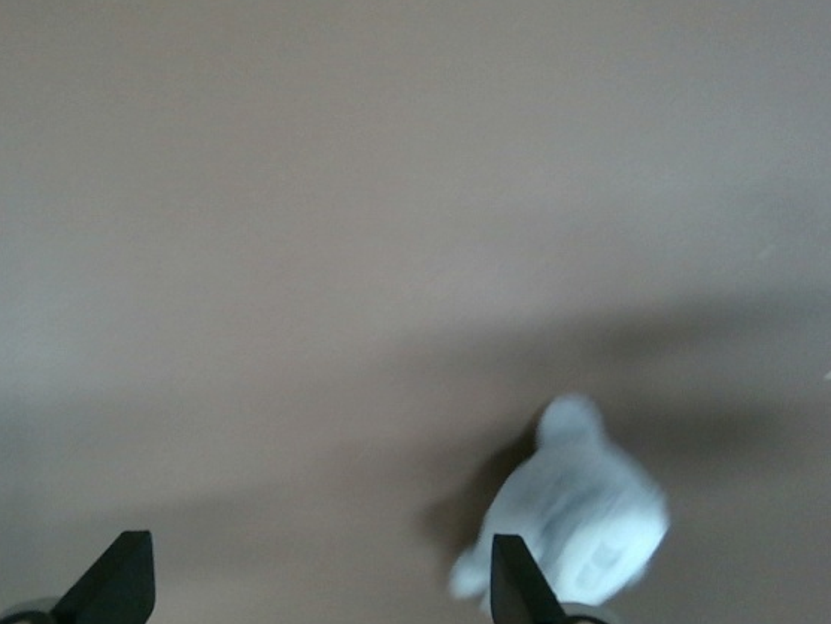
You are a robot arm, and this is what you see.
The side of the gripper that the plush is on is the right.
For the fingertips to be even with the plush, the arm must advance 3.7 inches.
